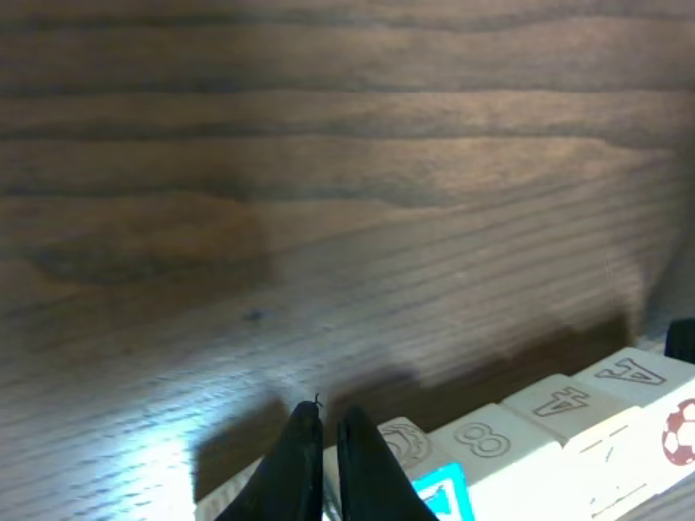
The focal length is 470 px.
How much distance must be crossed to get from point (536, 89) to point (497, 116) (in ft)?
0.060

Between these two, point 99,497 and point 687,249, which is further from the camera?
point 687,249

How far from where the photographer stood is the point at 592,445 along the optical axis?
0.134 metres

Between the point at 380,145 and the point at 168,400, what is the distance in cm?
9.3

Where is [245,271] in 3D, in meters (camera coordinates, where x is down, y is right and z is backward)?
(0.003, -0.028, -0.129)

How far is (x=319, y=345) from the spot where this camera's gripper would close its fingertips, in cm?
4.3

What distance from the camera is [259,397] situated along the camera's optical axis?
5.19 inches

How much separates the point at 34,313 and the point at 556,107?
16.9cm

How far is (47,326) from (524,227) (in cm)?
14.4

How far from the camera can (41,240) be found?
11.1cm

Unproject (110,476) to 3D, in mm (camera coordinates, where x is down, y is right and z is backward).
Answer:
(56, -62, -119)

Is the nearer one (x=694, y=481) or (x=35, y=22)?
(x=35, y=22)

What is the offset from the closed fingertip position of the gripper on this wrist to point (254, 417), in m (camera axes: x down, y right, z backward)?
(0.010, -0.022, -0.037)

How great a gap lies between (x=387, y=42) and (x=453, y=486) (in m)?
0.123

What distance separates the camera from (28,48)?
0.354 feet

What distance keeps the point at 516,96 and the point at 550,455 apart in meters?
0.110

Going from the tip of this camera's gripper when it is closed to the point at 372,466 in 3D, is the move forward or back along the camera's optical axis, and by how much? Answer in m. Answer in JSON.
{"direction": "back", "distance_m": 0.028}

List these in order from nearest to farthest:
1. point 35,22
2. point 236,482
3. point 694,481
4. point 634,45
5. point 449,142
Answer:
1. point 35,22
2. point 236,482
3. point 449,142
4. point 634,45
5. point 694,481

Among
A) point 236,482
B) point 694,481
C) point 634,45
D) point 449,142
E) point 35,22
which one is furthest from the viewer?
point 694,481

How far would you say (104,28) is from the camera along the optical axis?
0.113 m

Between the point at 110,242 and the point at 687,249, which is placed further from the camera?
the point at 687,249

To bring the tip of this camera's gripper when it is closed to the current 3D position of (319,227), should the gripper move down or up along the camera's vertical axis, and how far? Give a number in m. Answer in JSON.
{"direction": "up", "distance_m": 0.043}

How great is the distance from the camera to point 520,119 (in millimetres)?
157

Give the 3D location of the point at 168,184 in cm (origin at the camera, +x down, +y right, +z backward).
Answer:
(-2.0, -4.7, -12.1)

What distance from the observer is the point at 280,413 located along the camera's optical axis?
134 mm

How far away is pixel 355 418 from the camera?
84 millimetres

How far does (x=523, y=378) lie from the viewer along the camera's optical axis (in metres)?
0.163
